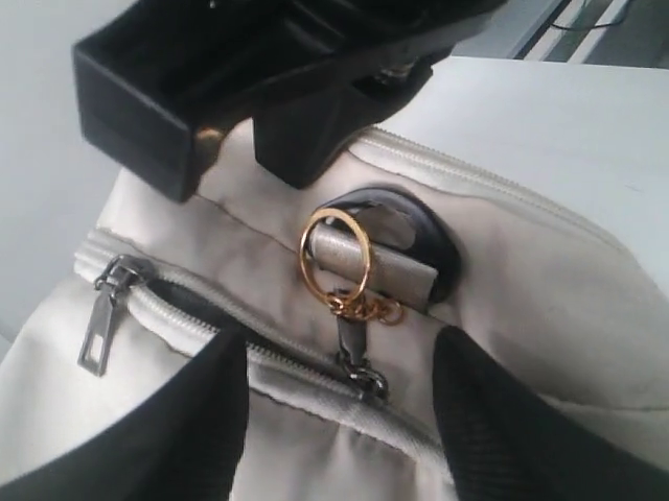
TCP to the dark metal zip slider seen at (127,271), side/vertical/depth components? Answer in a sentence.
I can touch the dark metal zip slider seen at (127,271) with my fingertips by moving 5.9 centimeters left, 0.9 centimeters up and 3.0 centimeters forward.
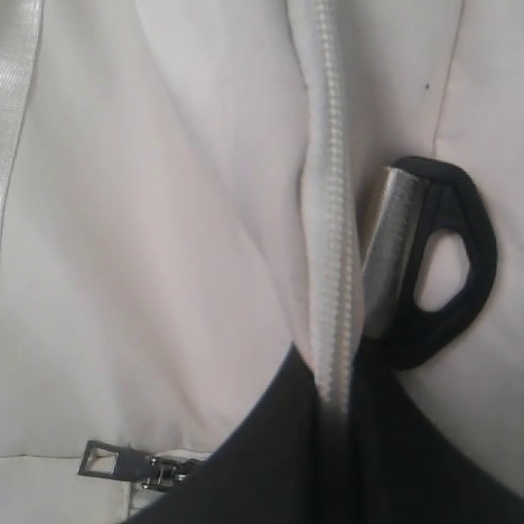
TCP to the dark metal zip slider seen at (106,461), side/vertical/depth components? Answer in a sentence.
I can touch the dark metal zip slider seen at (106,461) with my fingertips by moving 6.6 centimeters left, 5.0 centimeters down and 2.9 centimeters forward.
